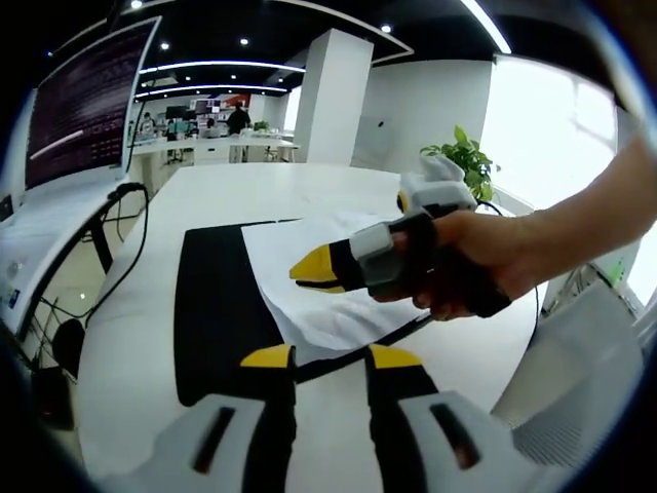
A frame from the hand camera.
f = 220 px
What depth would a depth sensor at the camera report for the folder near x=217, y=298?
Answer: I'd estimate 9 inches.
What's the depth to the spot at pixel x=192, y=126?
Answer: The spot at pixel x=192, y=126 sits about 151 inches away.
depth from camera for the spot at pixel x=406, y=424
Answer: Roughly 2 inches.
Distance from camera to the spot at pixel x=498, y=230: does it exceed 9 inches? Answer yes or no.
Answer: no
